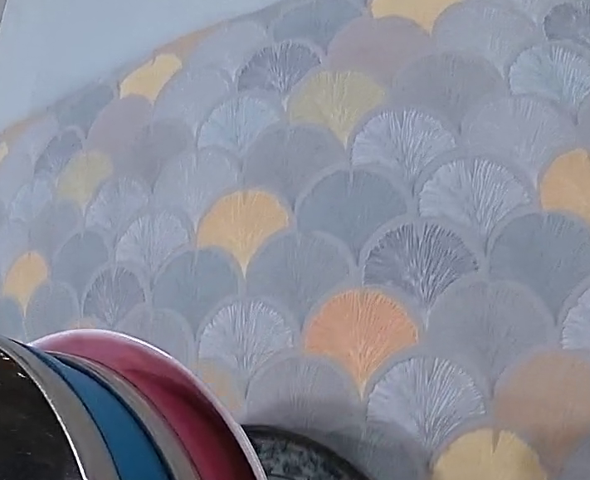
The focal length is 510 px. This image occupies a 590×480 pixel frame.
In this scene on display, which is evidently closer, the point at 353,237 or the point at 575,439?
the point at 575,439

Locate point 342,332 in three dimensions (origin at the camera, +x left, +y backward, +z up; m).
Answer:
(-0.023, -0.250, -0.045)

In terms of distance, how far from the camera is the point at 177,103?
1.106 ft

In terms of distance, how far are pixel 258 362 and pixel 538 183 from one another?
0.173 meters

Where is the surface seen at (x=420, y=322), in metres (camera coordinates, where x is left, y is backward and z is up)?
(-0.060, -0.237, -0.036)

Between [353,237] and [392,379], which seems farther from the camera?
[353,237]

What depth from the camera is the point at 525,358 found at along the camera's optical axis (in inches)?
8.40

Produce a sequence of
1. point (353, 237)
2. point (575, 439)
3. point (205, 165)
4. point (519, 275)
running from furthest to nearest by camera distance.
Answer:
point (205, 165), point (353, 237), point (519, 275), point (575, 439)

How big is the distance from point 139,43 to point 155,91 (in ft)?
0.244

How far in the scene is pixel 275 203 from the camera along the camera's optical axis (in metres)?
0.285

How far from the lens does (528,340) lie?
216mm

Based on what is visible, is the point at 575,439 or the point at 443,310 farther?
the point at 443,310

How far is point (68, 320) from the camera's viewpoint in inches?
12.85

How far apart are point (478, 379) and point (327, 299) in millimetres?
84

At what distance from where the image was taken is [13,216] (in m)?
0.384

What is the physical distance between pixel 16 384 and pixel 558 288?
22.1cm

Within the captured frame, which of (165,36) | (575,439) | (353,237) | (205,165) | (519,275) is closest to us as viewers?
(575,439)

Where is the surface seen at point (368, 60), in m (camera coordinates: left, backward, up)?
(-0.046, -0.288, 0.107)

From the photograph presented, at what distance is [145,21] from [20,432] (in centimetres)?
36.7

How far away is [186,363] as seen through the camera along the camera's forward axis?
27.9 centimetres

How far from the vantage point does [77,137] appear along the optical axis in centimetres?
37.3

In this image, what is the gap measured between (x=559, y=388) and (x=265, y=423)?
14.9 cm

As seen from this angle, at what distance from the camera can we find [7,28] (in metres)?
0.523
